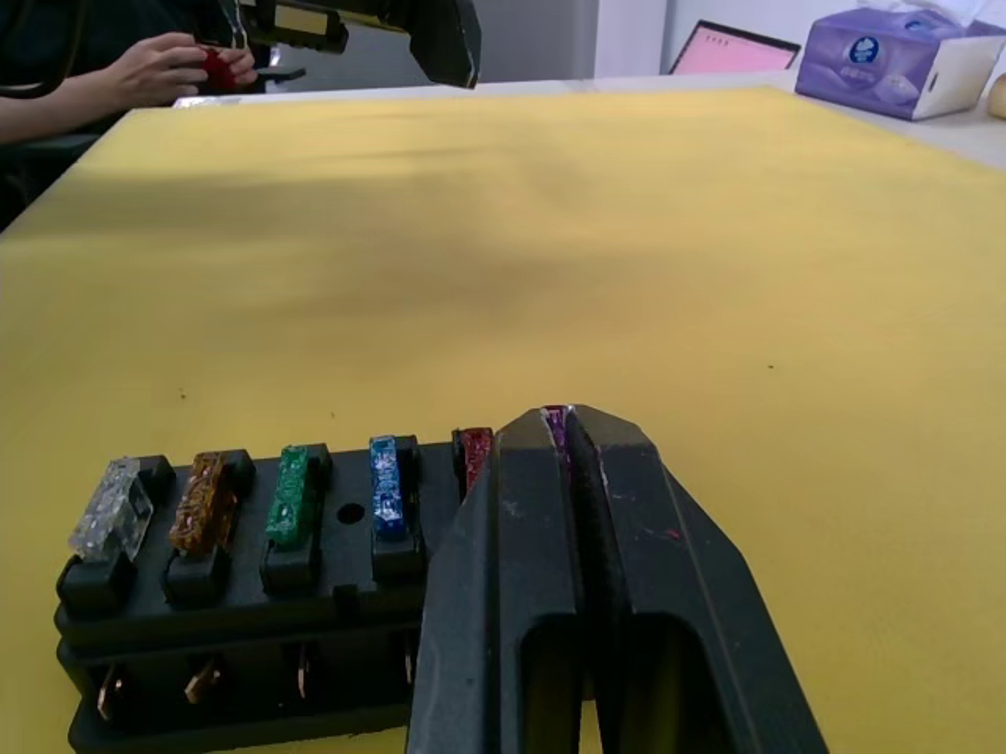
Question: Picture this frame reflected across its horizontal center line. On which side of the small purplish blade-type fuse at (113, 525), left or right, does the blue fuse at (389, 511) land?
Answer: right

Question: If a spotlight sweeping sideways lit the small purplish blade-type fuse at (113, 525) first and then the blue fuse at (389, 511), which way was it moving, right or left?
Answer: right

